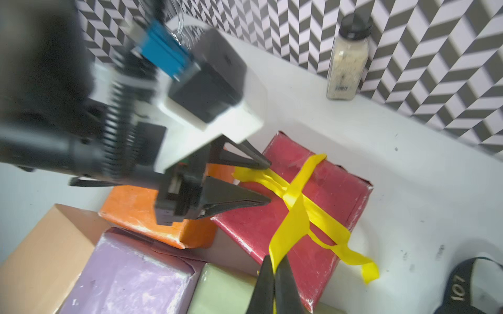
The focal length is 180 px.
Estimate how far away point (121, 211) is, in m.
0.222
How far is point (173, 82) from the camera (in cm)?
8.6
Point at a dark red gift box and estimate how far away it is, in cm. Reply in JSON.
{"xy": [339, 192], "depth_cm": 20.0}
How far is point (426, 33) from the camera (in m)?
0.244
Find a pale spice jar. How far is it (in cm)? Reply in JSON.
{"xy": [350, 51], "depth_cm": 28.5}
